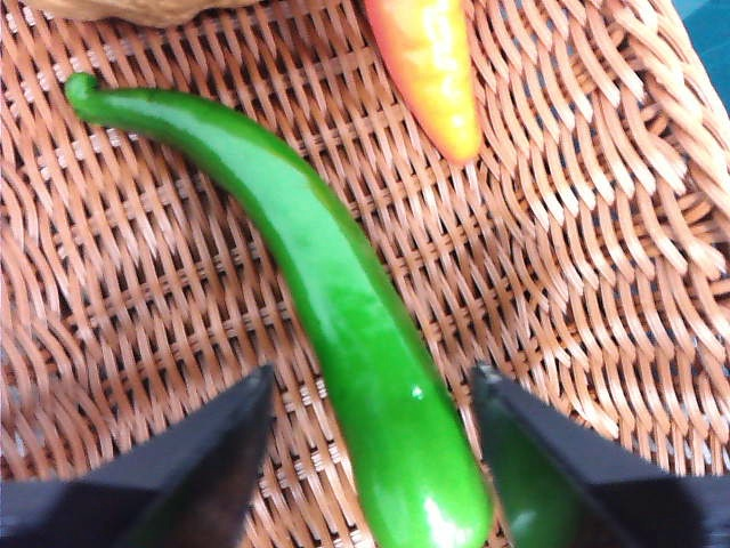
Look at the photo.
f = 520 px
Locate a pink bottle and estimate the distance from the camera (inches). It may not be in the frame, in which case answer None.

None

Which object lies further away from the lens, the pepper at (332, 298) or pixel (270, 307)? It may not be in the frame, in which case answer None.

Pixel (270, 307).

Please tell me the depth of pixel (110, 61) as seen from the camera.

6.3 inches.

